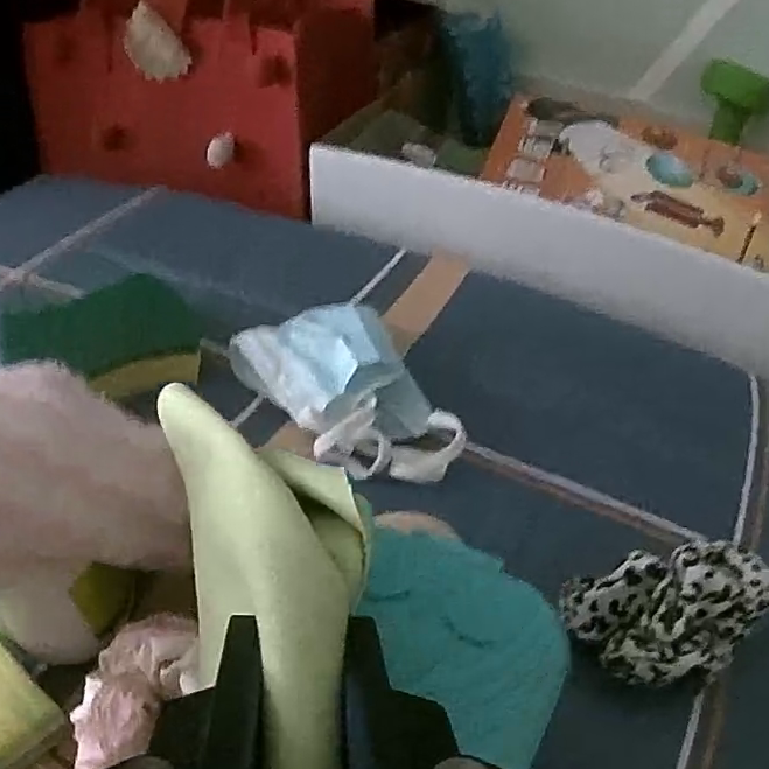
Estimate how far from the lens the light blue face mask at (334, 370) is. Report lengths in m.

About 0.32 m

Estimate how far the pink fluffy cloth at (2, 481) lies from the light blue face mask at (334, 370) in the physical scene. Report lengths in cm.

About 17 cm

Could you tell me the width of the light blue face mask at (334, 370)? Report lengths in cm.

About 5 cm

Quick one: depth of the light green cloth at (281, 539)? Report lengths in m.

About 0.12 m

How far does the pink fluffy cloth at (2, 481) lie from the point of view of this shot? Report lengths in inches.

About 7 in

